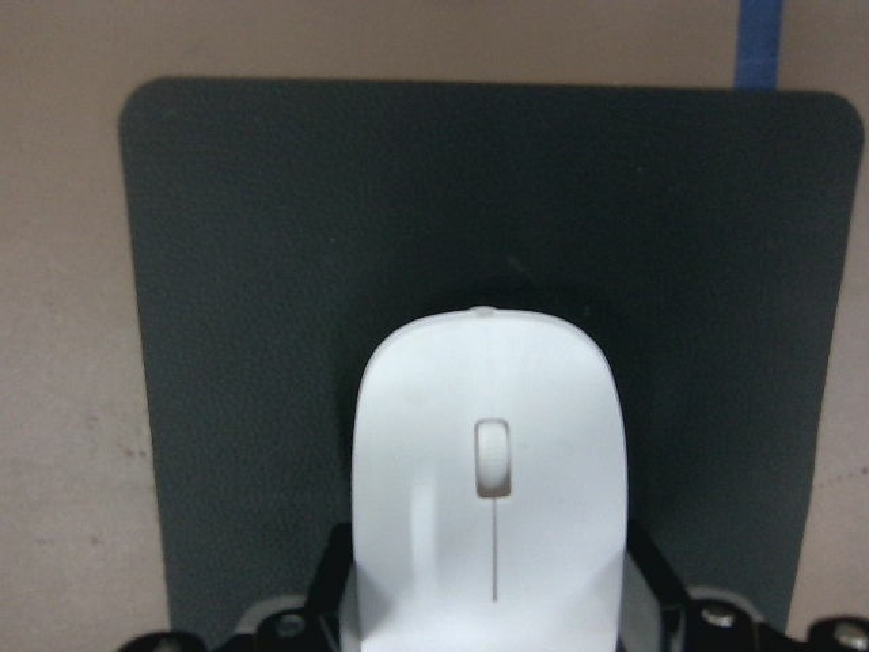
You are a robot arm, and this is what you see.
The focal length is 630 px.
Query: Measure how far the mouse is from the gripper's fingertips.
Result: Around 1.4 inches
